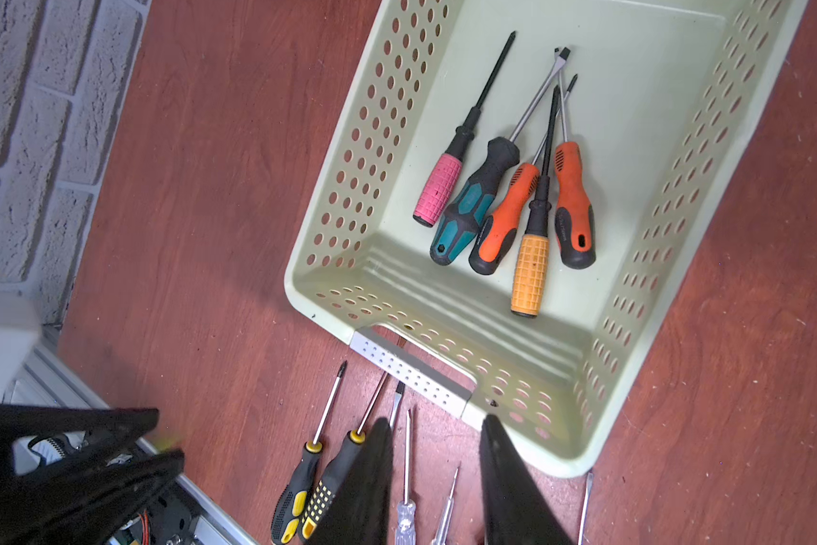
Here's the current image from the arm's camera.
(1) Lateral alignment with the orange-handled flathead screwdriver near 494,242: which direction should the gripper move?
Solution: right
(2) In which vertical direction, as seen in the image, should the gripper move to get closer to the yellow-black screwdriver near 290,506?
Solution: down
(3) Are the fingers to the left of the yellow-black screwdriver near 290,506?
Solution: No
